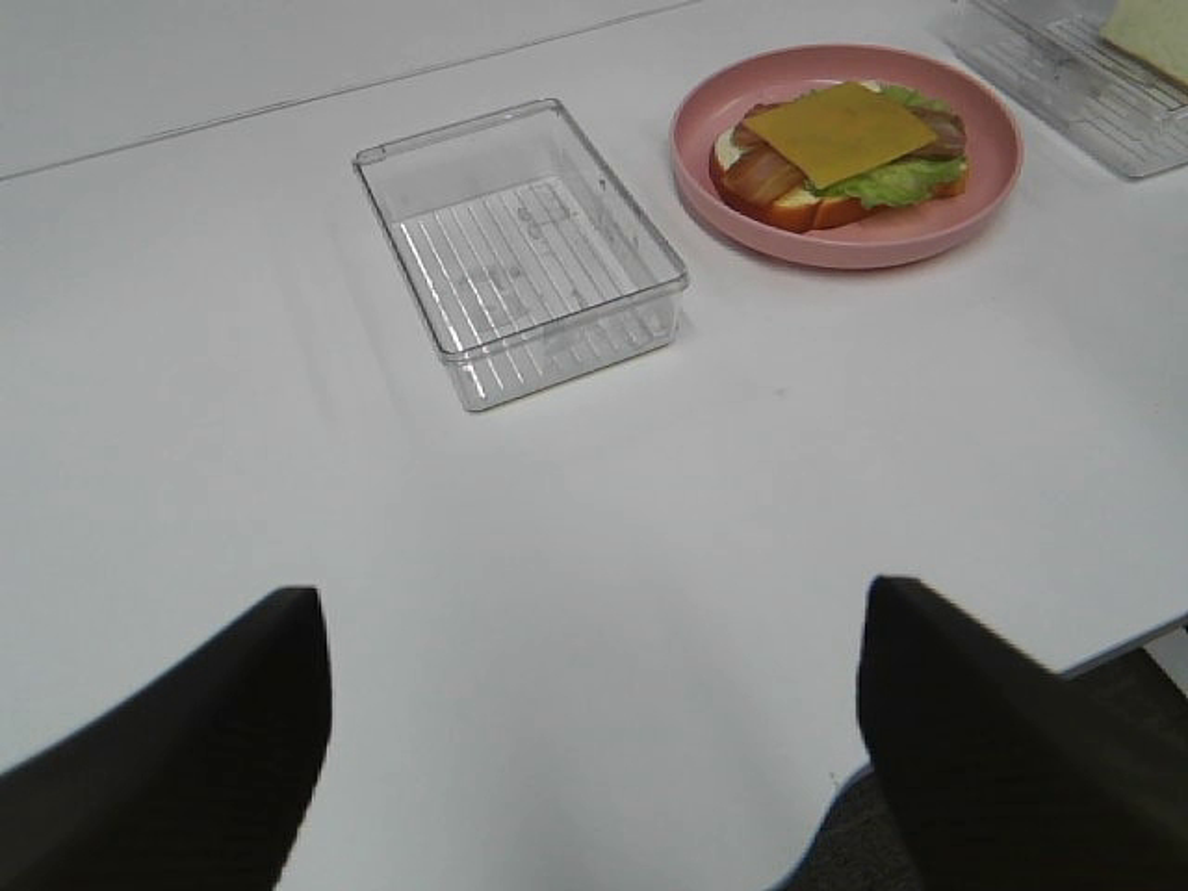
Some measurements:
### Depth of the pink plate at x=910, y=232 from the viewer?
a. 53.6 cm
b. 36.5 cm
a

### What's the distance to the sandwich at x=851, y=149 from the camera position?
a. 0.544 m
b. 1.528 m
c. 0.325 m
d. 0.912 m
a

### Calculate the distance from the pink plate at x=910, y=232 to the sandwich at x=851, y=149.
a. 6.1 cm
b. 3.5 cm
a

